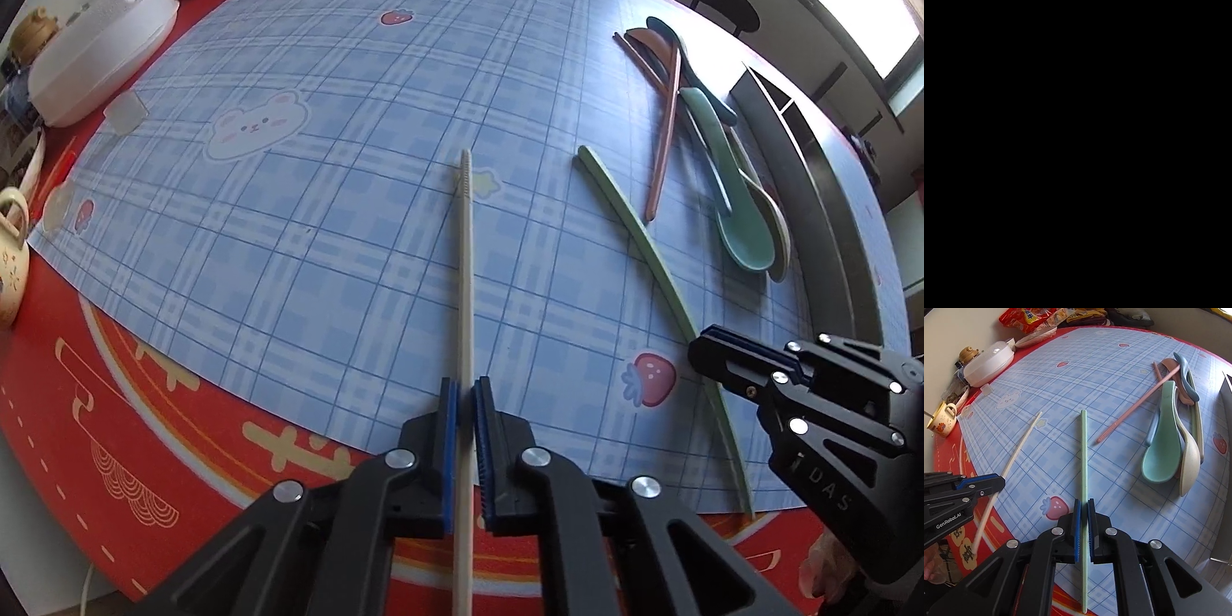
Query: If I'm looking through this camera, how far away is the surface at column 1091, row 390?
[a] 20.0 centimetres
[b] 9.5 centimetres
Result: a
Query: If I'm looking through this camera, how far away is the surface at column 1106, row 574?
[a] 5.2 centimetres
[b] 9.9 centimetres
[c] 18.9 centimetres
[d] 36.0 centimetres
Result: b
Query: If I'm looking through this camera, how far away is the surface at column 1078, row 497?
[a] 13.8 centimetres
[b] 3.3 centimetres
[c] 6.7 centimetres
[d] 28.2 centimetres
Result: a
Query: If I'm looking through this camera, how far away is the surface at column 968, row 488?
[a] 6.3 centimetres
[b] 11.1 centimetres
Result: b
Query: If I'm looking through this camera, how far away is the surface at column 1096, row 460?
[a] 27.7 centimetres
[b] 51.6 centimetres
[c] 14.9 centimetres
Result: c
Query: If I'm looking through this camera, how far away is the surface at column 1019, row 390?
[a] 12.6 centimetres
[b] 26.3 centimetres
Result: b
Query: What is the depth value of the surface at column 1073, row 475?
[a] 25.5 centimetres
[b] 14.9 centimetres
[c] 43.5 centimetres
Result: b
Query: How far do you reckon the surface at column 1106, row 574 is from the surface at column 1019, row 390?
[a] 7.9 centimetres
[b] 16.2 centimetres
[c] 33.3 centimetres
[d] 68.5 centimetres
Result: c
